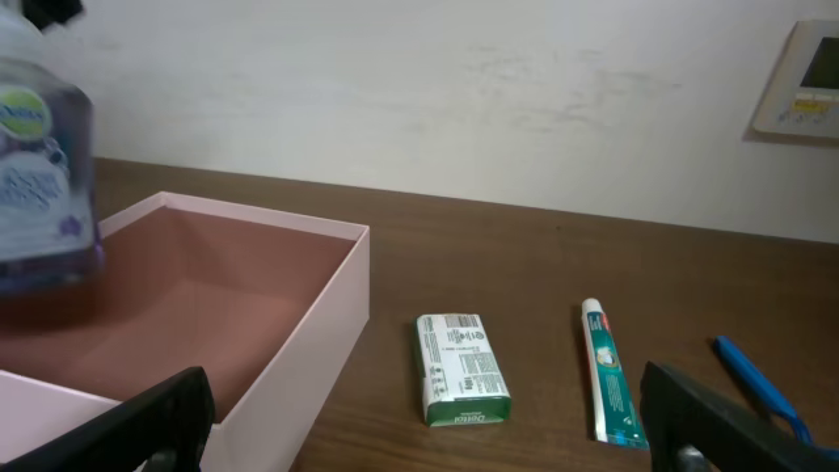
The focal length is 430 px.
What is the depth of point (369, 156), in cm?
62.5
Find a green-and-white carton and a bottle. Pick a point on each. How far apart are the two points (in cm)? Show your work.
Green-and-white carton: pixel (464, 387), depth ≈ 28.2 cm
Bottle: pixel (50, 249), depth ≈ 20.2 cm
Offset across the image ≈ 22.8 cm
Depth offset = 28.2 − 20.2 = 8.0 cm
Straight-line distance = √(offset across the image² + depth offset²) = √(22.8² + 8.0²) = 24.2 cm
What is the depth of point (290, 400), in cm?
24.1
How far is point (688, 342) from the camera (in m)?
0.379
